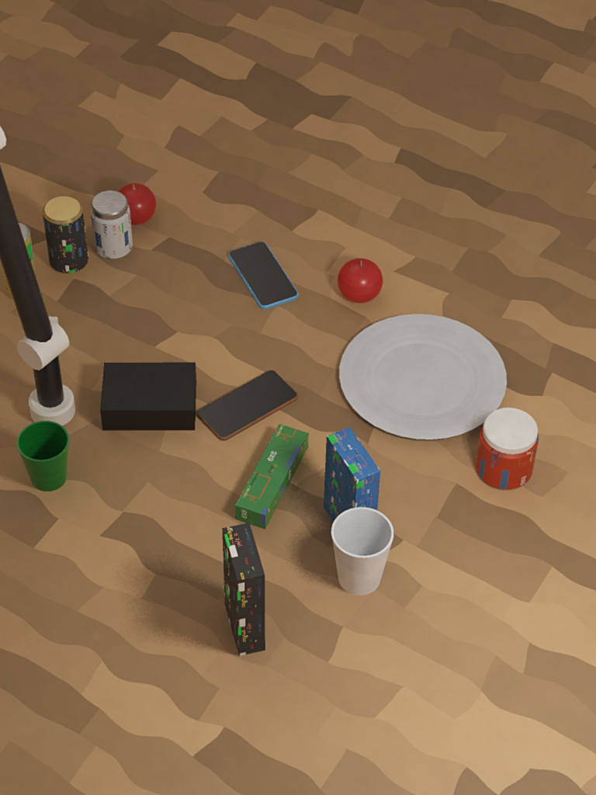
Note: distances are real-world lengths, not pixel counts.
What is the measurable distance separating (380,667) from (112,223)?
2.975 feet

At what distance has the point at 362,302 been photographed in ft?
9.16

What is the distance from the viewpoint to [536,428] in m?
2.51

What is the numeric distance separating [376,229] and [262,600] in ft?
2.90

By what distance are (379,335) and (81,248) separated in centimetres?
51.9

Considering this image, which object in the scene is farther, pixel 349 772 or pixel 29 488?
pixel 29 488

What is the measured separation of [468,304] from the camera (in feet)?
9.24

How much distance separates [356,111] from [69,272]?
2.151 feet

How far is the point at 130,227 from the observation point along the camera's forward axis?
9.357 feet

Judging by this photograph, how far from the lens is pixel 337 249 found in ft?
9.50

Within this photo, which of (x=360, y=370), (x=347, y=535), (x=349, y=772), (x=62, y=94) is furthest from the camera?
(x=62, y=94)

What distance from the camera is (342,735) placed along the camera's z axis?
7.498 ft

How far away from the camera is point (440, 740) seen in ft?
7.49

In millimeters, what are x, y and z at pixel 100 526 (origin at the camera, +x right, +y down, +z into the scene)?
(-292, 191, 2507)

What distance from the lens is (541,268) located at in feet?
9.43

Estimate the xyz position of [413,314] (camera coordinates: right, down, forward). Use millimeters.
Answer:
(189, -136, 2779)

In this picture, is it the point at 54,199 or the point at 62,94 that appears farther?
the point at 62,94
